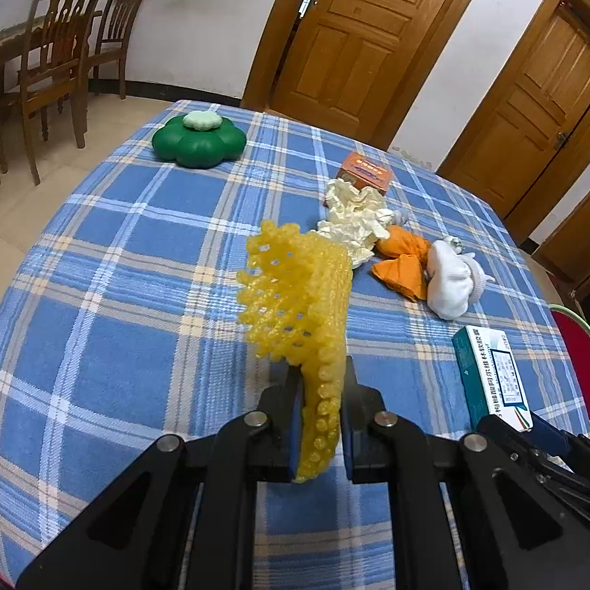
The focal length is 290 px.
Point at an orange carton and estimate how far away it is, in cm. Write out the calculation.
Position in the image: (366, 172)
Endpoints: (342, 162), (389, 187)
Apparent span = sqrt((389 - 342)^2 + (187 - 162)^2) = 53 px
Actual span: about 4.5 cm
Depth = focal length * actual span / apparent span = 290 * 4.5 / 53 = 24.6 cm
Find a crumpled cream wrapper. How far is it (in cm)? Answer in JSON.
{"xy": [357, 218], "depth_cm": 19.9}
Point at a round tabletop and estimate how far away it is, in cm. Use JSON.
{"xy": [93, 270], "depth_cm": 13.9}
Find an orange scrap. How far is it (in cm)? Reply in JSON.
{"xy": [399, 265], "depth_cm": 21.9}
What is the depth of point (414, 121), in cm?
148.0
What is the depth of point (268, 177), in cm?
25.6
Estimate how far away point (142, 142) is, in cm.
23.1
